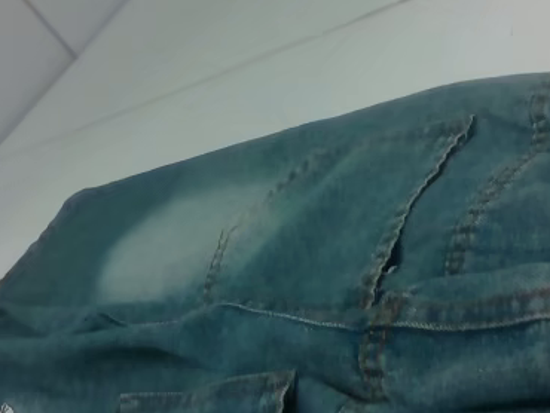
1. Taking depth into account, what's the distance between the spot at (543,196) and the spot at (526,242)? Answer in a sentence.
The actual distance between the spot at (543,196) and the spot at (526,242) is close to 22mm.
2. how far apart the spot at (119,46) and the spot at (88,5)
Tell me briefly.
Straight-line distance, the spot at (119,46) to the spot at (88,5): 147mm.
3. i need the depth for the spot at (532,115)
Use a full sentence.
The camera's distance to the spot at (532,115) comes out to 383mm.
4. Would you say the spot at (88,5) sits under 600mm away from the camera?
No
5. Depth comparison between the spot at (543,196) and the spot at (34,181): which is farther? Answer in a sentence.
For the spot at (543,196) versus the spot at (34,181), the deeper object is the spot at (34,181).
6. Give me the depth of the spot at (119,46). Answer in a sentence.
Judging by eye, the spot at (119,46) is 1027mm from the camera.
